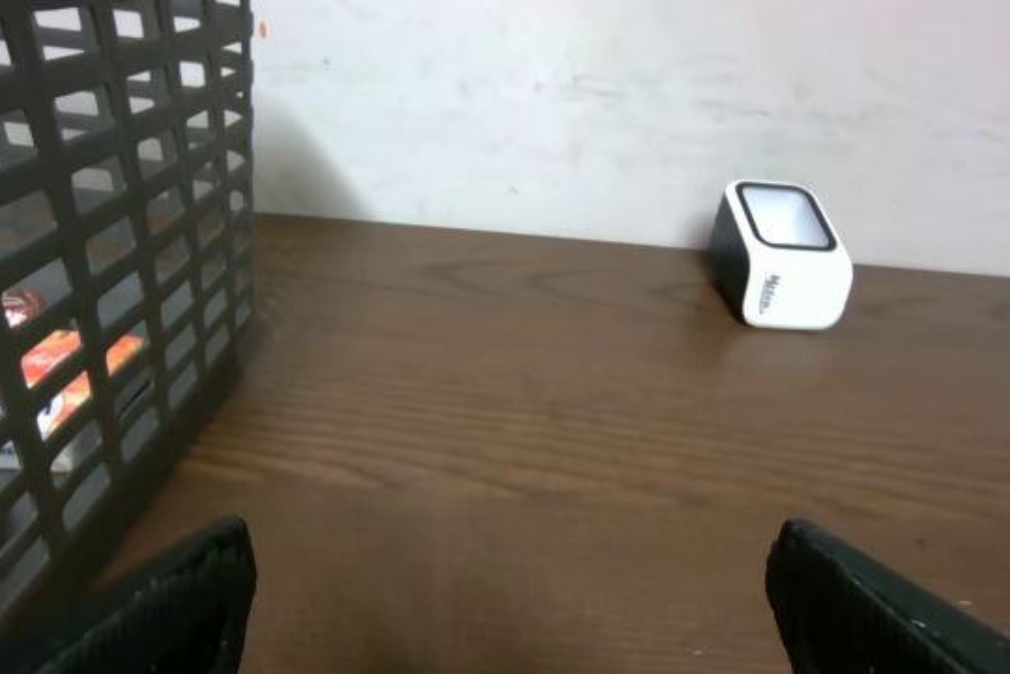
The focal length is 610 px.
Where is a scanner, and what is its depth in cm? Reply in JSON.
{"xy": [780, 253], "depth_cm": 46.5}
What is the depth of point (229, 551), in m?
0.09
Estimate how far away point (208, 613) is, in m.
0.08
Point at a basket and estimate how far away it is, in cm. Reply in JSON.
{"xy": [73, 281], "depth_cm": 20.8}
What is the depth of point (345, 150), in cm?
57.2
